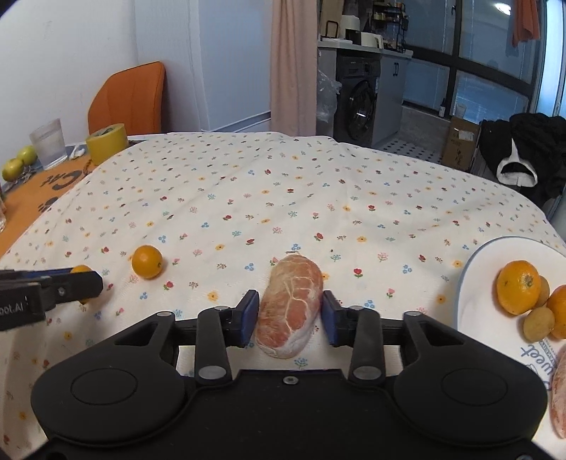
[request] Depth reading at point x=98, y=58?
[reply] 744 millimetres
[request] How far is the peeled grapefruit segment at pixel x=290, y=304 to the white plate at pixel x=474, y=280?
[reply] 121 millimetres
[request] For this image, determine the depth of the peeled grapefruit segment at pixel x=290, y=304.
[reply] 131 millimetres
